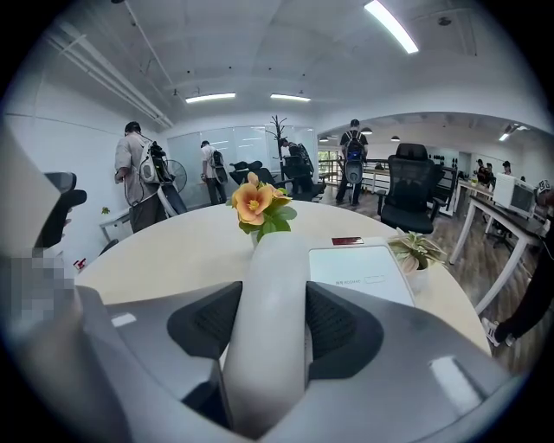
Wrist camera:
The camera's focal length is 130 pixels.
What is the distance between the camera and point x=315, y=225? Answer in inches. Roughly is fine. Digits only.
14
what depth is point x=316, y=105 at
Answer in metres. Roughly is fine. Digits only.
4.09
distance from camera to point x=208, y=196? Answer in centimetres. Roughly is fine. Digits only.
415
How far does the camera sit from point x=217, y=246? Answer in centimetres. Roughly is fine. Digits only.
30
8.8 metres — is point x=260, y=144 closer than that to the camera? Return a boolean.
true
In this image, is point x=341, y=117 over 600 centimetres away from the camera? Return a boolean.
false
